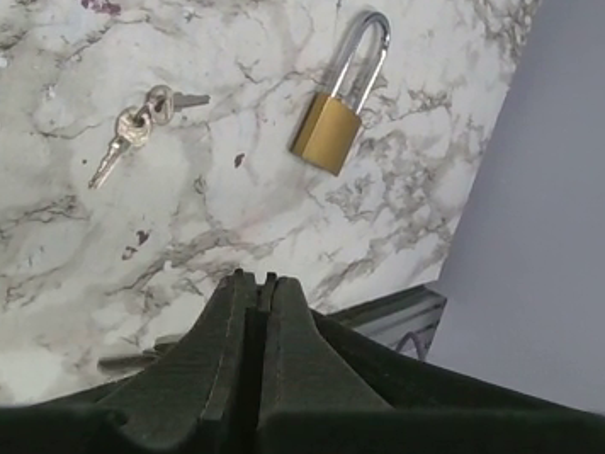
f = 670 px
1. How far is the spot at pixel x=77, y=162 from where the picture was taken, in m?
Looks like 0.307 m.
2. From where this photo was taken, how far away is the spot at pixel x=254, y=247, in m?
Looks like 0.460 m.
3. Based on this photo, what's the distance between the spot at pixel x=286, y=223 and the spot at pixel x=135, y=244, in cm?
14.4 cm or so.
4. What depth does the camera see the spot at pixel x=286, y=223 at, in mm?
481 mm from the camera.
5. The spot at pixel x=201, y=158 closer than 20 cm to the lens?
No.
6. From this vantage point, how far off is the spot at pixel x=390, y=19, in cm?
Looks like 48.4 cm.
